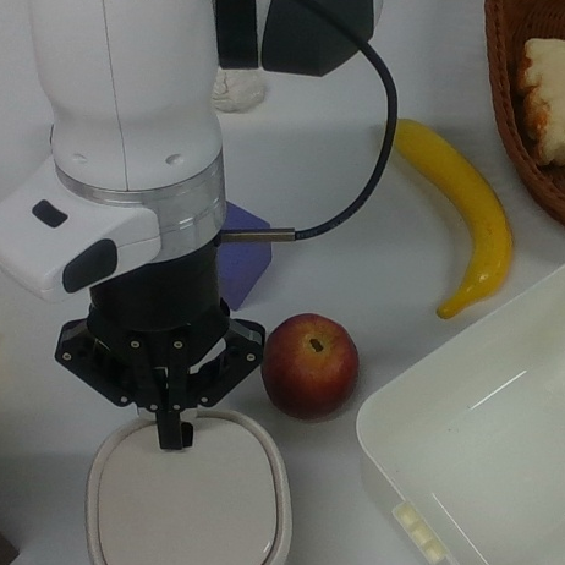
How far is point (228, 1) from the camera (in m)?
0.558
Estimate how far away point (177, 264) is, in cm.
58.5
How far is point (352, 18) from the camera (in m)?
0.570
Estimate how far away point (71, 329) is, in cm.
66.1
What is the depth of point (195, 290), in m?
0.600
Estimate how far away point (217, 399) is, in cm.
67.7
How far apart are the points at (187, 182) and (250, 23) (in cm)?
9.3
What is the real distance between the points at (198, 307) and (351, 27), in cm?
17.4
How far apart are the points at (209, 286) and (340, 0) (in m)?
0.171
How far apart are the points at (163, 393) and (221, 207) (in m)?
0.158
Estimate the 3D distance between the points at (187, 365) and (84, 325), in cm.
6.6
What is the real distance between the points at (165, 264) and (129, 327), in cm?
4.5
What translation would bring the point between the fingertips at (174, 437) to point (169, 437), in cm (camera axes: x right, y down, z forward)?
-0.2, -0.1, -0.9
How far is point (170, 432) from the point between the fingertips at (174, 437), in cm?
1.0
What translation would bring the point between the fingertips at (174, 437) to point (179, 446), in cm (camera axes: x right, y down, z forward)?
0.5, 0.5, -1.1
